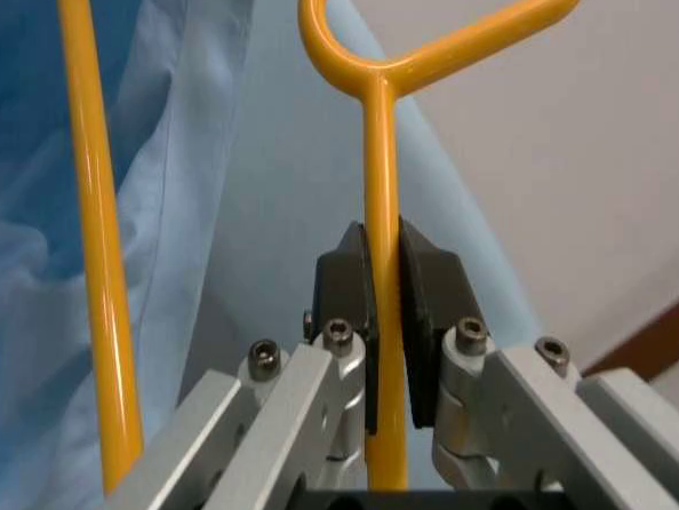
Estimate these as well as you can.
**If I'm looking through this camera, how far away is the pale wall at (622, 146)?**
about 553 millimetres

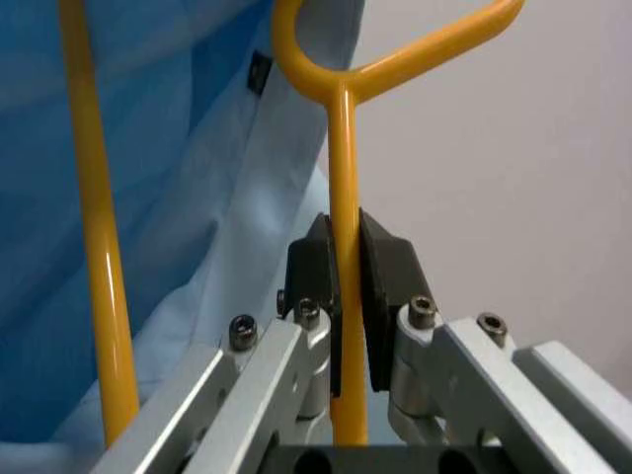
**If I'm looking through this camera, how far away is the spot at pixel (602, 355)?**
about 541 millimetres

